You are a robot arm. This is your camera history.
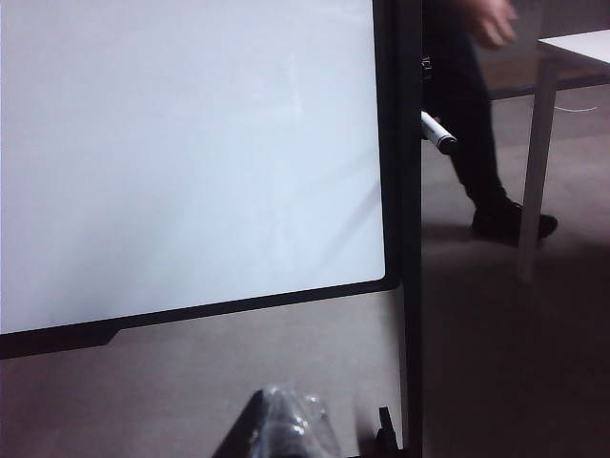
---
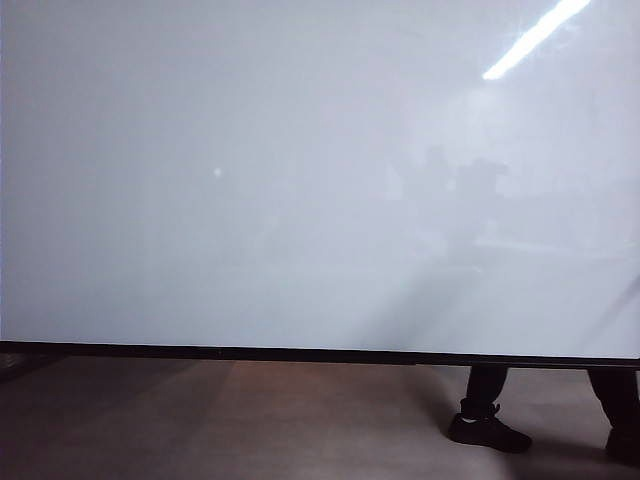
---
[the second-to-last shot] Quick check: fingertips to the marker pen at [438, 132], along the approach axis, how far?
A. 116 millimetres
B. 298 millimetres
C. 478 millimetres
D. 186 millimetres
B.
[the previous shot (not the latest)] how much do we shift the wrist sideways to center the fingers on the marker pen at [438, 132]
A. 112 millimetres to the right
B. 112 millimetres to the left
A.
